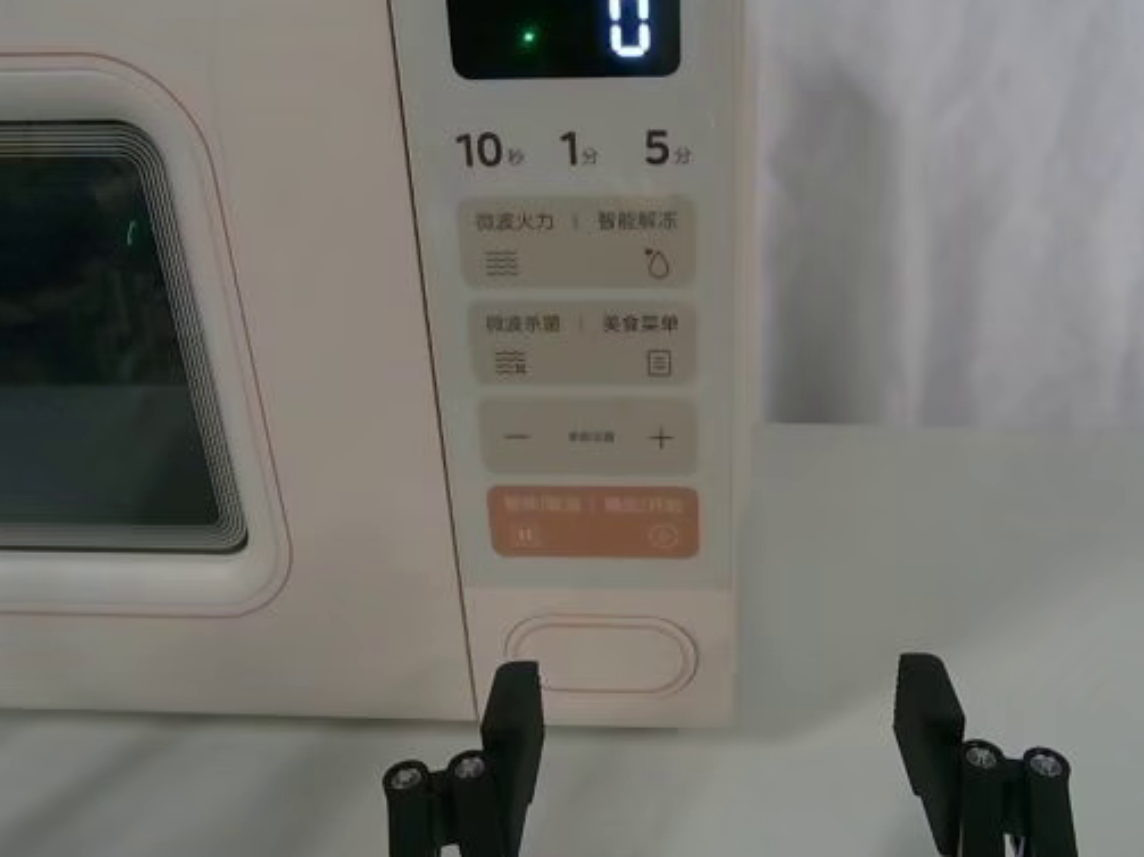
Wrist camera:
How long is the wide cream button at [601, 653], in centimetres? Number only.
5.7
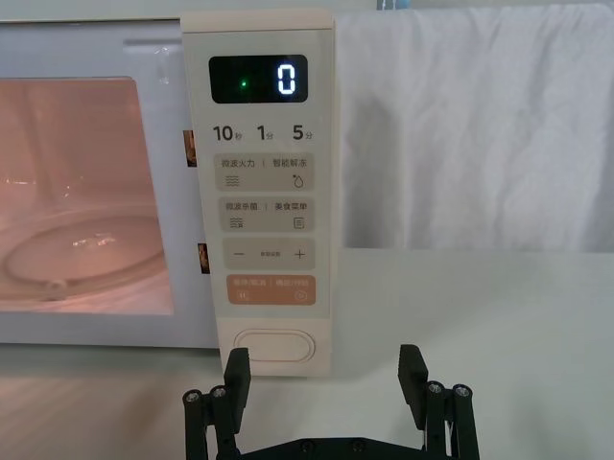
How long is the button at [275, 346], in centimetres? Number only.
5.7
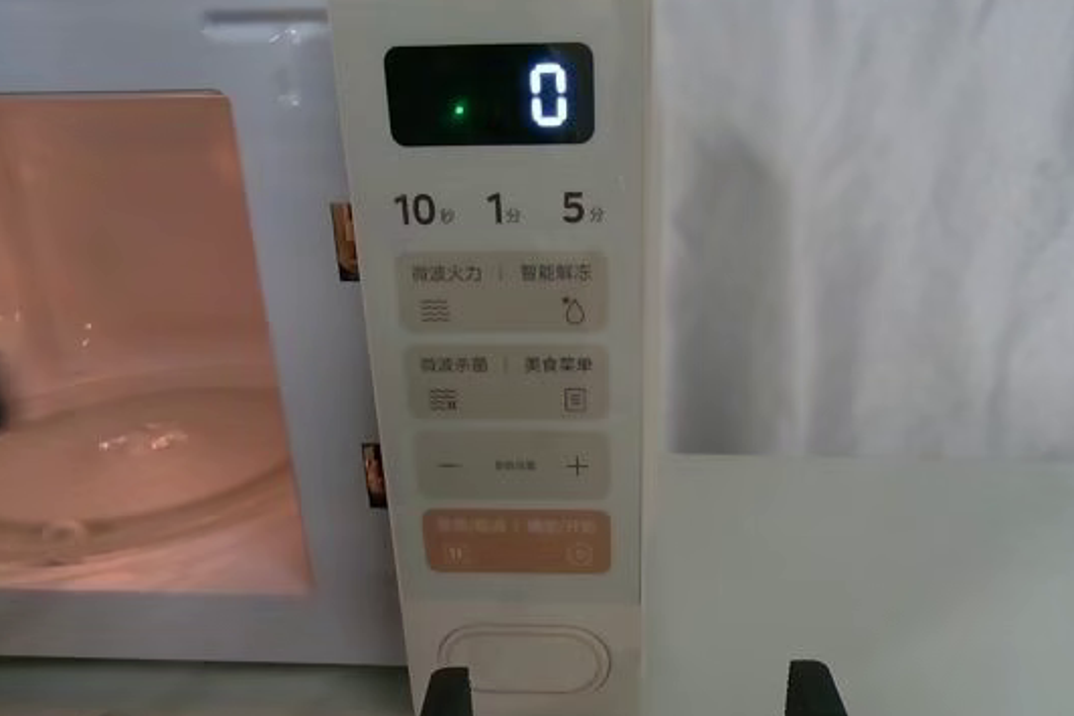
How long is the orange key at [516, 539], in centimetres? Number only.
5.8
